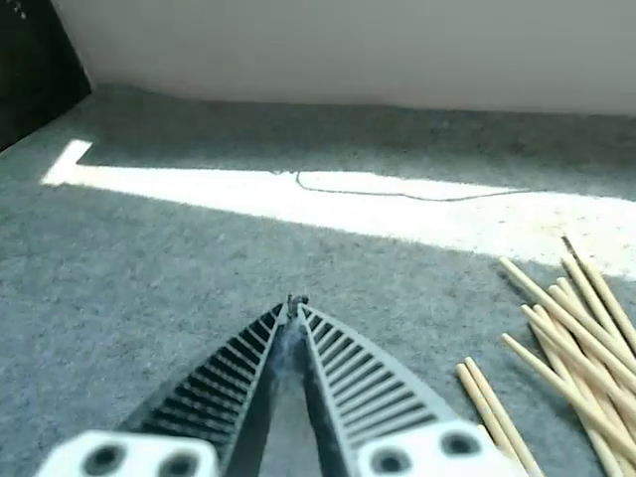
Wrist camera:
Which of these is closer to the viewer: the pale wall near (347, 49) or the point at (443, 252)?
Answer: the point at (443, 252)
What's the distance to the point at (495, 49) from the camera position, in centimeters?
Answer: 41 cm
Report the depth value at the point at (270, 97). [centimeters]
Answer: 50 cm
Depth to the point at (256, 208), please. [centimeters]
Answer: 35 cm
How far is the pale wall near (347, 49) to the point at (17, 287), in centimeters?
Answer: 35 cm
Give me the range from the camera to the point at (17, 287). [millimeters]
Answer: 309 mm
